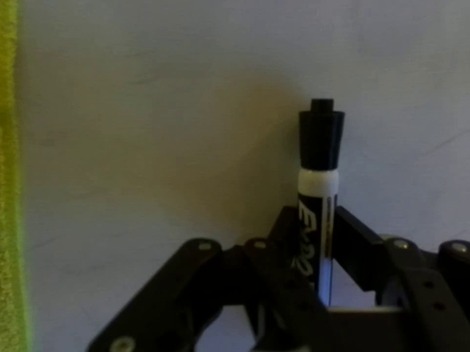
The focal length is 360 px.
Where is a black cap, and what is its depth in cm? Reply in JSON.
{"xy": [321, 121], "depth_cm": 13.7}
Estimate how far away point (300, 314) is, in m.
0.085
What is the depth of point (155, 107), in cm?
15.2
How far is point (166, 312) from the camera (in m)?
0.091
